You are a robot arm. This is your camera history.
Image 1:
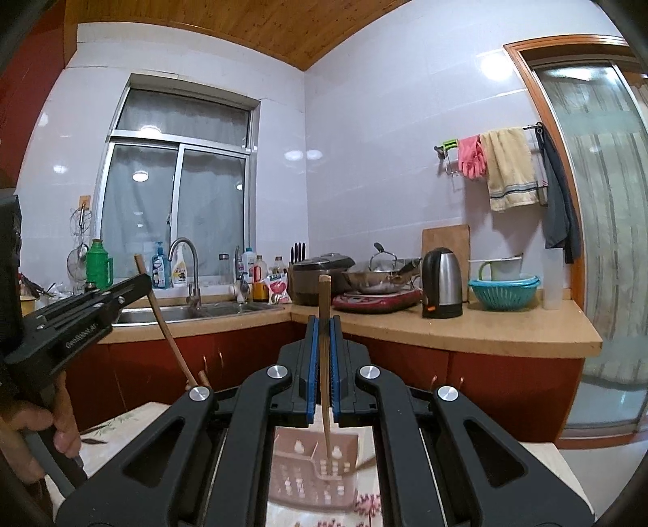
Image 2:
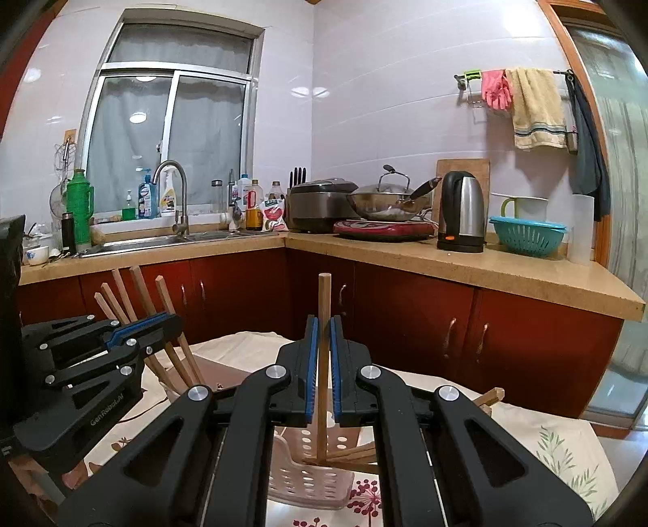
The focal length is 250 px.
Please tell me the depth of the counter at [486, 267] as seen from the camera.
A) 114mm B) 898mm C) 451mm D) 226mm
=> C
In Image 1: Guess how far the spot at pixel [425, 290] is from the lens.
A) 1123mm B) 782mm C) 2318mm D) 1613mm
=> B
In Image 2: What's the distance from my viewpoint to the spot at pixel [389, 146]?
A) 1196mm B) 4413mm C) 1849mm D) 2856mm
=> A
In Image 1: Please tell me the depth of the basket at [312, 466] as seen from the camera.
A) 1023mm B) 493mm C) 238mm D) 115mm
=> C
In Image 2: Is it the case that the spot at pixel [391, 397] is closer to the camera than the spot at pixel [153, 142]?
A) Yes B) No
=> A
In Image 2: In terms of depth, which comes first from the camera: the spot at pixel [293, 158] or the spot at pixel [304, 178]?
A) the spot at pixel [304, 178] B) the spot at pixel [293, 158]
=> A
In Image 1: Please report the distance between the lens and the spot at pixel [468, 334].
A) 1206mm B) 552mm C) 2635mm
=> B
